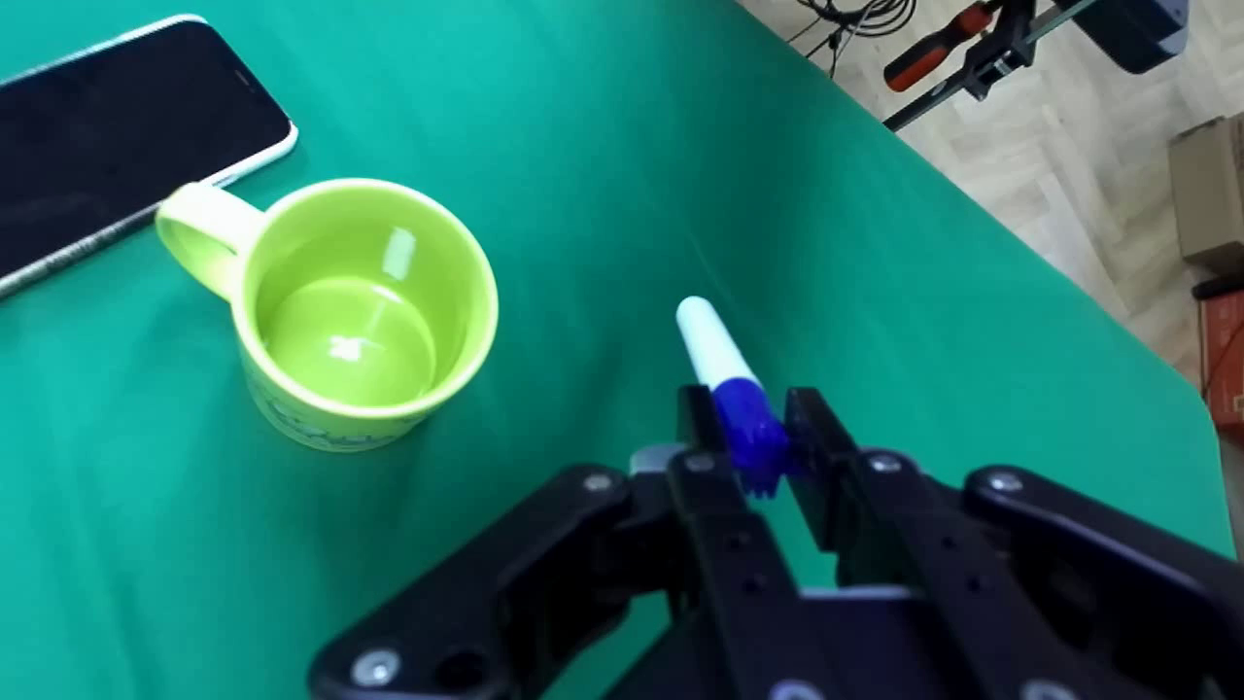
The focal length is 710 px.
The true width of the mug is 8.2 cm.
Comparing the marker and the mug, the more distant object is the mug.
